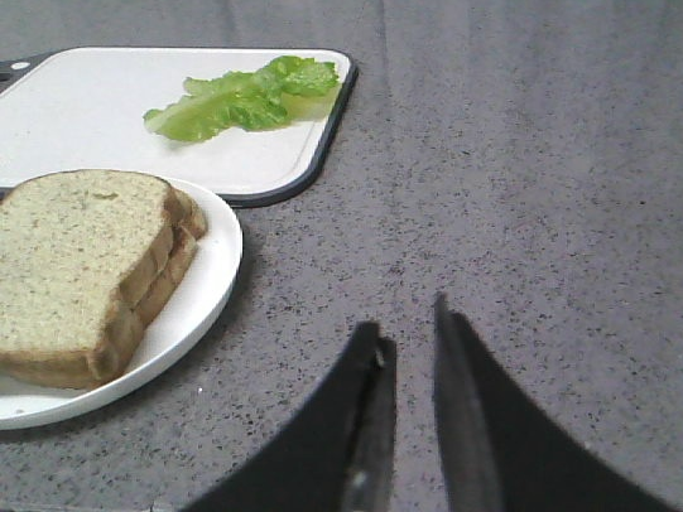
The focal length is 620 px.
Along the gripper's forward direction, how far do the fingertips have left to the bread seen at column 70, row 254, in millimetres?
Looks like 190 mm.

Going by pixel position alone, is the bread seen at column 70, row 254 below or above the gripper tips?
The bread seen at column 70, row 254 appears above the gripper tips in the picture.

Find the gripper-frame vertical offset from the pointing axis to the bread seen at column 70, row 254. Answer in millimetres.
Move the gripper 70 mm down.

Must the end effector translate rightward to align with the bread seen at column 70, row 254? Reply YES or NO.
NO

